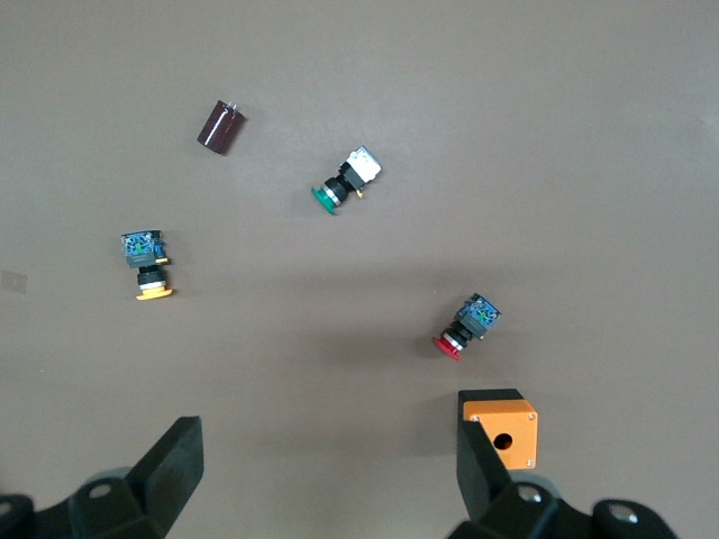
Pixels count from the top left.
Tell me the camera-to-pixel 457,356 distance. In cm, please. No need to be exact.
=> 52
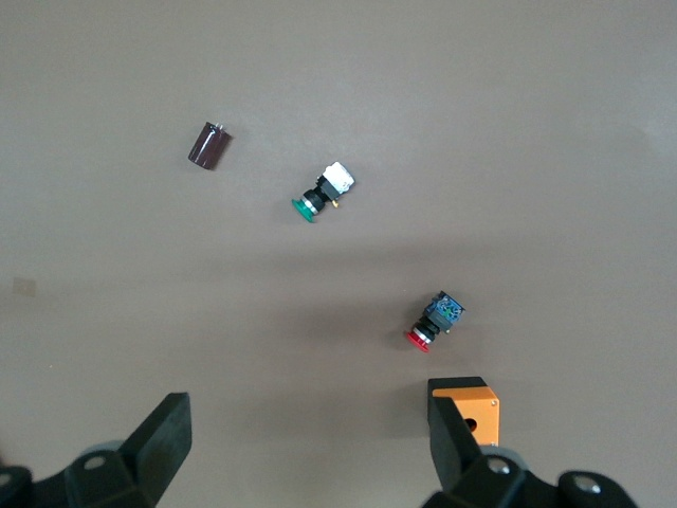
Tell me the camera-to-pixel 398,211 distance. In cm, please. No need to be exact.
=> 53
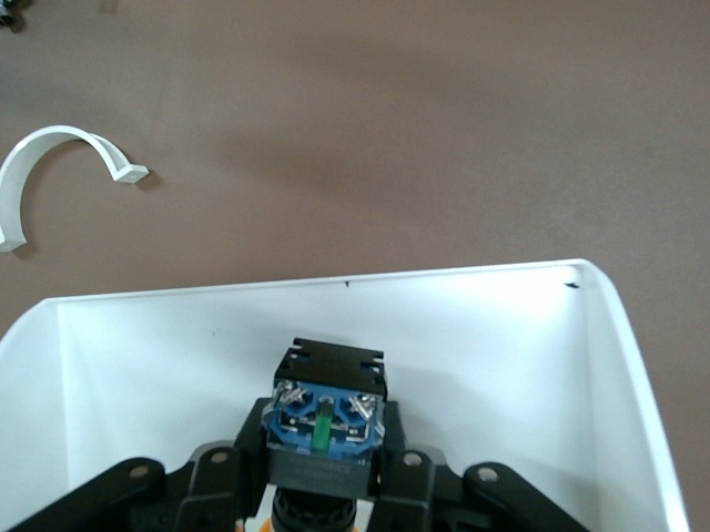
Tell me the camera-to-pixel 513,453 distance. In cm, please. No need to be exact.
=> 18
